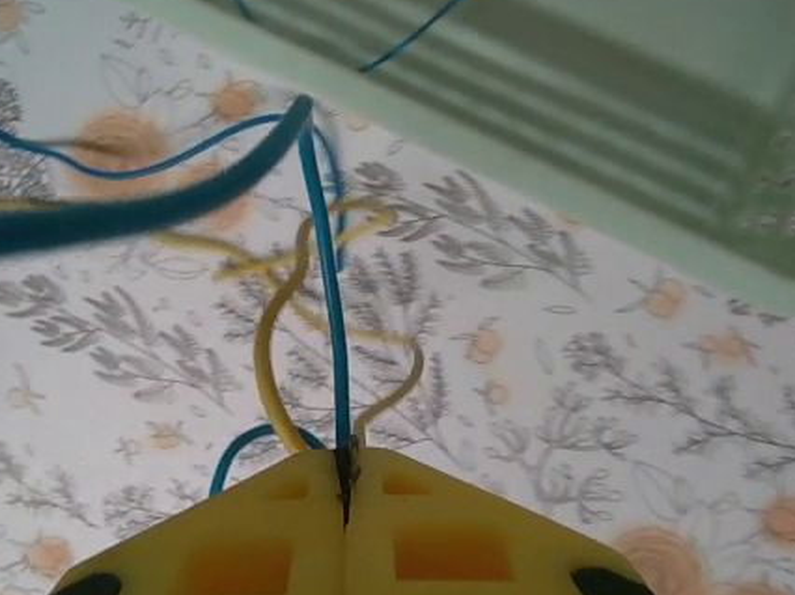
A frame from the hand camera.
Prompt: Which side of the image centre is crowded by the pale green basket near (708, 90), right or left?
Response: right

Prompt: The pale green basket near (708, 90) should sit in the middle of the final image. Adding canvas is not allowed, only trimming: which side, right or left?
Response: left

